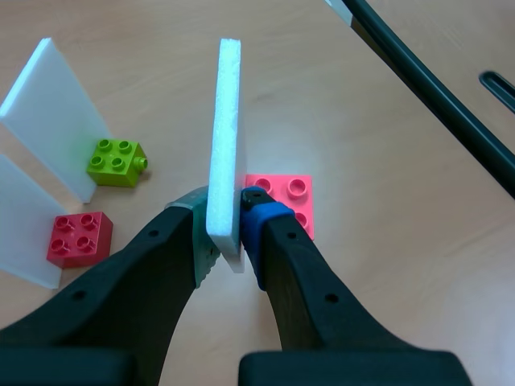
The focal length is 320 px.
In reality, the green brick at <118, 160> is 0.042 m wide.
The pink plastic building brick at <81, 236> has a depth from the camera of 0.207 m.
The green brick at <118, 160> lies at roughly 0.240 m from the camera.
